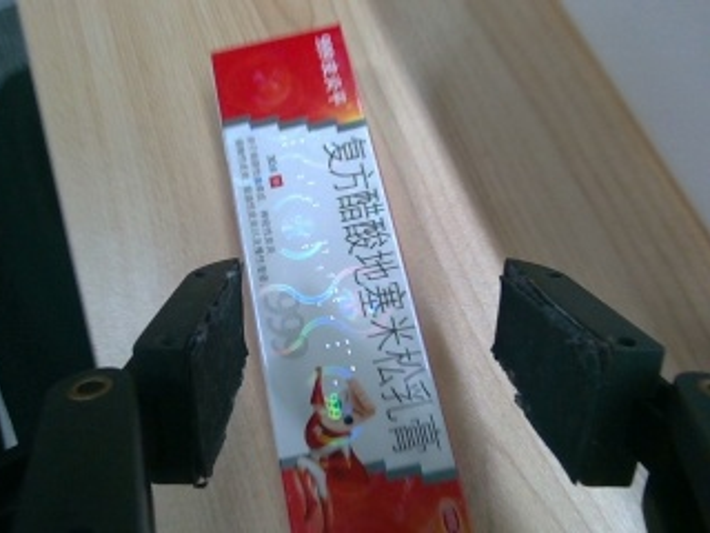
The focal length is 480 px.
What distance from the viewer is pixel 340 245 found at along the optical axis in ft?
0.400

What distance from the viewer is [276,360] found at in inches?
4.56

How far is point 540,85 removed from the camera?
0.157m

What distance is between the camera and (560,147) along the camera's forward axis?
0.152 metres

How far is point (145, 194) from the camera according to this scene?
0.154 metres

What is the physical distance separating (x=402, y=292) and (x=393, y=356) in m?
0.016

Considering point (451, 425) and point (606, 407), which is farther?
point (451, 425)

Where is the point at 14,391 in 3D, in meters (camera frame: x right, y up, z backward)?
(-0.147, -0.054, -0.199)

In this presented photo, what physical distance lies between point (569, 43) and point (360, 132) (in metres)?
0.084

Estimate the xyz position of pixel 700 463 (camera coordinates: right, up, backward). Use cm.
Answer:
(4.0, -2.3, -5.7)

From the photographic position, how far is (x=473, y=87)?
158 millimetres

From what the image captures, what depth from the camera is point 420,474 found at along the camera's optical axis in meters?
0.109

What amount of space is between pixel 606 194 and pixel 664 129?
0.028 m

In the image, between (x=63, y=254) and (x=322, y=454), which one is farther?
(x=63, y=254)

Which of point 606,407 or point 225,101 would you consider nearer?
point 606,407

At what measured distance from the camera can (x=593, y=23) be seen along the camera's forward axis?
16.2cm

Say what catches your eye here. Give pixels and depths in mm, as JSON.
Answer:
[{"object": "carton", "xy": [322, 189], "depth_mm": 126}]

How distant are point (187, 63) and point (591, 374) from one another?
158 millimetres
